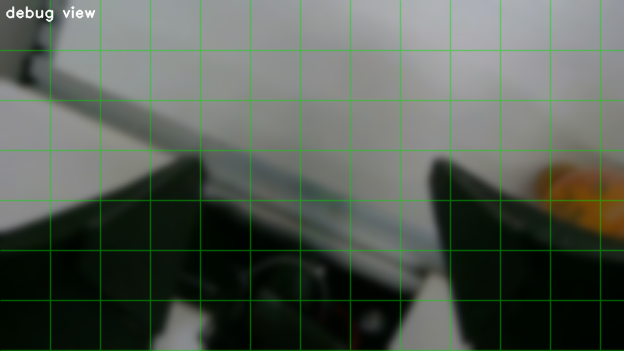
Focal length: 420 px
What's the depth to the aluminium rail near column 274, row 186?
34.3 centimetres.

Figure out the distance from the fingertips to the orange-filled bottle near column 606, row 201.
17.3 centimetres.

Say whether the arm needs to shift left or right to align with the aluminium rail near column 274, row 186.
Left.

